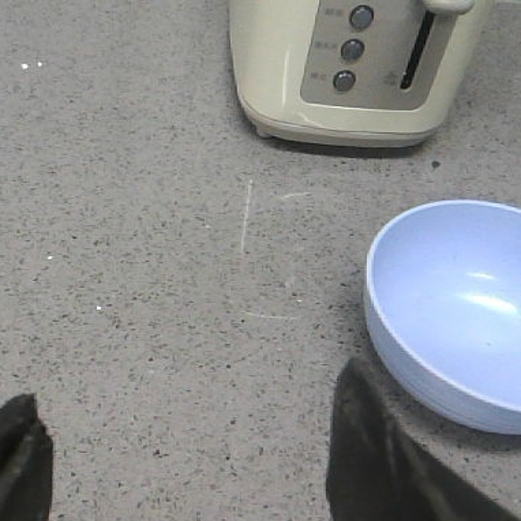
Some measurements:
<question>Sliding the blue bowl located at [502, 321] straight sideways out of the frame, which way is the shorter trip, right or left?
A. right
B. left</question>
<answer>A</answer>
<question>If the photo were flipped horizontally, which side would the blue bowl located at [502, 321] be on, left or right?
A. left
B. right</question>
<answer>A</answer>
